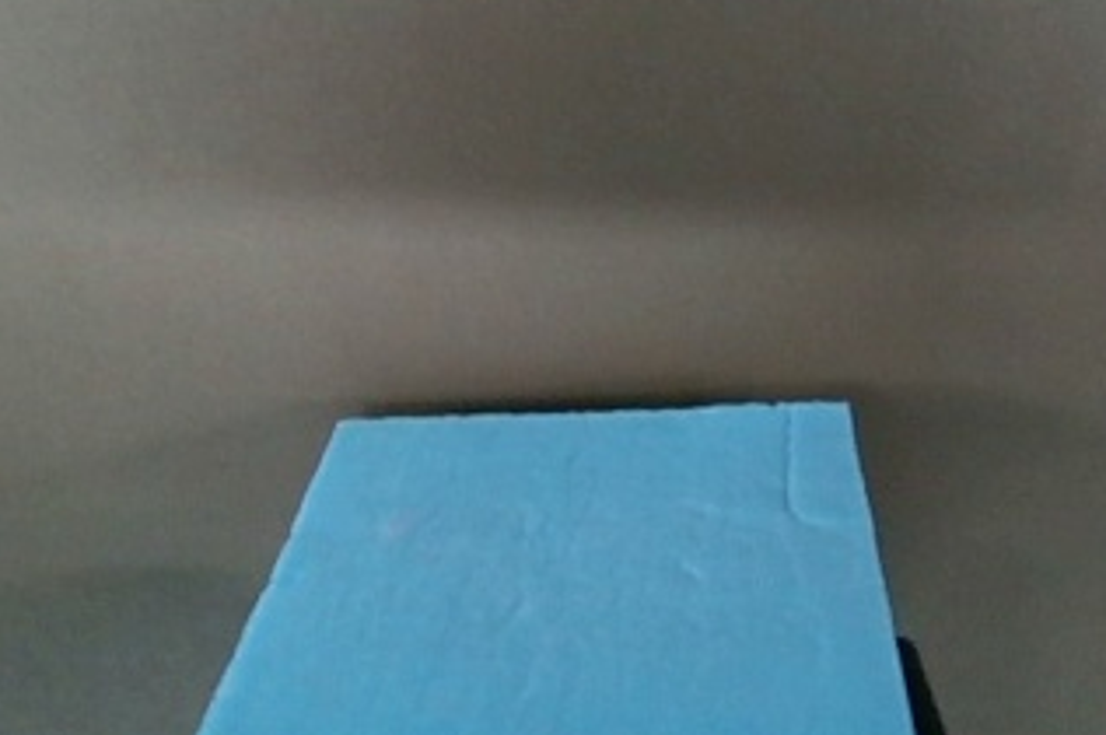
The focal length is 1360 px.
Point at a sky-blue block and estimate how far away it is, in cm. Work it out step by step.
Pixel: (554, 733)
Edges: (211, 707), (904, 707)
Size in the image = 904 − 211 = 693 px
True size ≈ 6.1 cm
Distance = focal length × true size ÷ size in the image = 1360 × 6.1 ÷ 693 = 12.0 cm
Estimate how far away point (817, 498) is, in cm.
14.8
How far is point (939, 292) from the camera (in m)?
0.166
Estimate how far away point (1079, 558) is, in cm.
18.1
